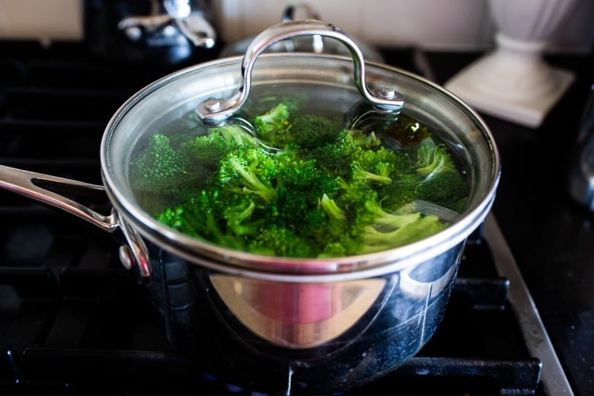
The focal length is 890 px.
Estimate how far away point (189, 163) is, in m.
0.505
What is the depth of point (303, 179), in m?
0.488
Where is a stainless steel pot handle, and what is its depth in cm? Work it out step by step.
Pixel: (286, 32)
Endpoints: (198, 105), (364, 62)
Size in pixels = sqrt((364 - 198)**2 + (105 - 62)**2) = 171 px
Physical size ~ 9.7 cm
Depth = focal length * physical size / size in pixels = 890 * 9.7 / 171 = 50.5 cm
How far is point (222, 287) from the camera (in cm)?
43.3
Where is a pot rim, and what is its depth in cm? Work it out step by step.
Pixel: (298, 266)
Endpoints: (109, 196), (487, 214)
Size in pixels = sqrt((487 - 109)**2 + (214 - 196)**2) = 378 px
Physical size ~ 17.9 cm
Depth = focal length * physical size / size in pixels = 890 * 17.9 / 378 = 42.1 cm
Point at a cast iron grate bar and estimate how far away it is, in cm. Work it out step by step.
Pixel: (186, 374)
Endpoints: (23, 366), (537, 374)
Size in pixels = sqrt((537 - 23)**2 + (374 - 366)**2) = 514 px
Physical size ~ 29.3 cm
Depth = focal length * physical size / size in pixels = 890 * 29.3 / 514 = 50.7 cm
